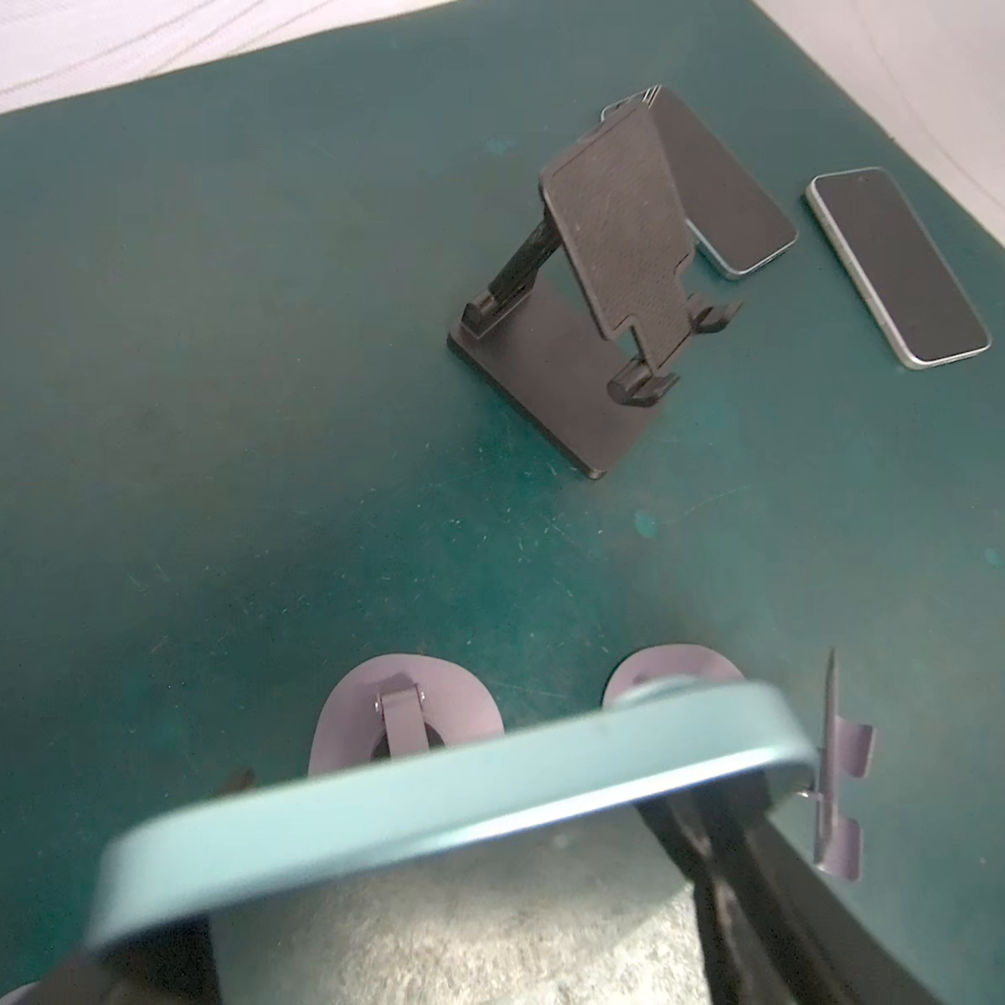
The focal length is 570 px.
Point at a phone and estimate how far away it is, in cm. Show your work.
Location: (909, 287)
Opposite edges: (840, 173), (952, 361)
Size in pixels = sqrt((952 - 840)^2 + (361 - 173)^2) = 219 px
True size: about 14.8 cm
Distance = focal length * true size / size in pixels = 570 * 14.8 / 219 = 38.5 cm
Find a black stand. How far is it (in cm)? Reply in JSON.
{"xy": [613, 211], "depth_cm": 22.1}
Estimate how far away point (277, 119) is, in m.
0.358
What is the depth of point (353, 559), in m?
0.269
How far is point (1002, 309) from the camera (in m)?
0.396
